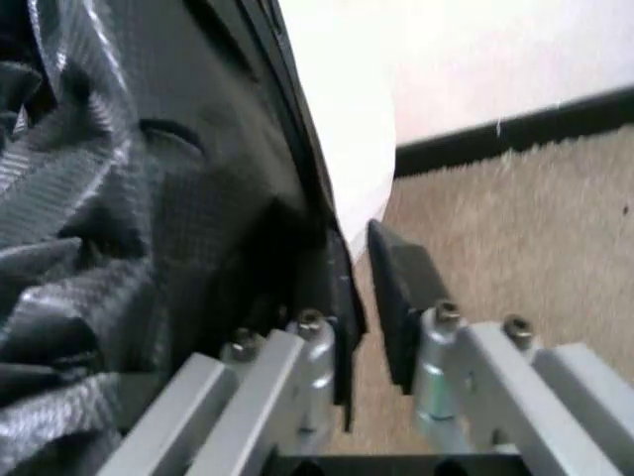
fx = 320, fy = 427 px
Input: I want to know how far pixel [405, 215] is from the camera.
Output: About 550 mm.
Input: Give me the range from the camera to pixel [615, 324].
Output: About 360 mm.
Input: Is pixel [549, 221] at a shallower depth than pixel [441, 142]? True or false?
Output: True.
Input: What depth does the camera see pixel [541, 28] at?
Output: About 401 mm.
Input: Please report the distance between the lens and pixel [585, 253].
Output: About 405 mm.
Input: Depth to pixel [491, 143], please.
Output: About 512 mm.
